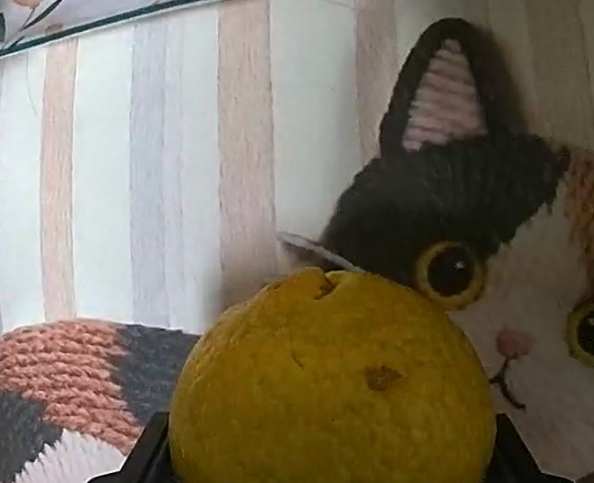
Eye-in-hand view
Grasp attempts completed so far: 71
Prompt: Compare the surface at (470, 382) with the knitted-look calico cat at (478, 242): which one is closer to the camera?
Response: surface at (470, 382)

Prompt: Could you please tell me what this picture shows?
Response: A bumpy yellow fruit is held close to the camera in front of a striped surface with a knitted-look calico cat on it.

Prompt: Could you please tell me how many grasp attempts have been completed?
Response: 71 grasp attempts

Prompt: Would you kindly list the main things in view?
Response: Yellow fruit, cat design, striped background, black gripper parts

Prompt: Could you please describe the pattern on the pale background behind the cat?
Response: It has soft vertical stripes in muted pinkish and greyish tones.

